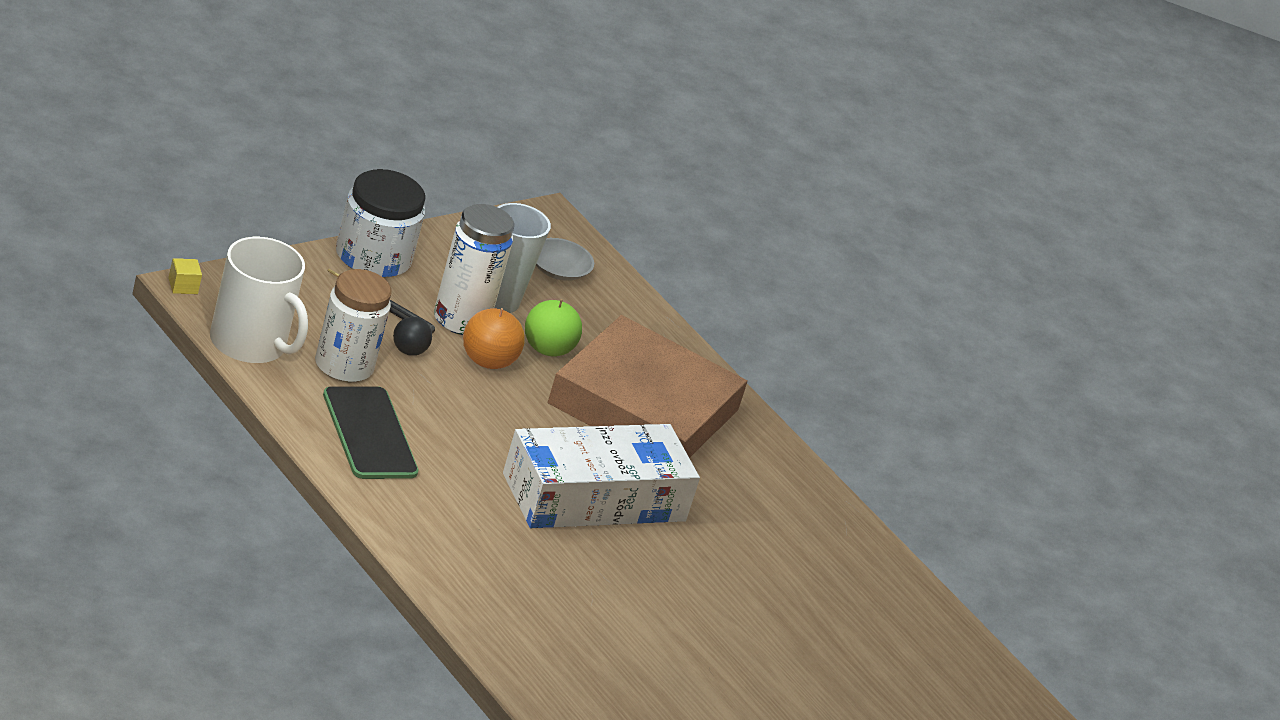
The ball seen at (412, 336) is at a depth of 4.09 meters.
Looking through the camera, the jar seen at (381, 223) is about 4.17 meters away.
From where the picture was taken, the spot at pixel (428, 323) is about 4.15 meters away.
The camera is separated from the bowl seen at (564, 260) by 4.33 meters.
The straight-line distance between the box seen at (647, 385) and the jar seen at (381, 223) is 0.35 meters.
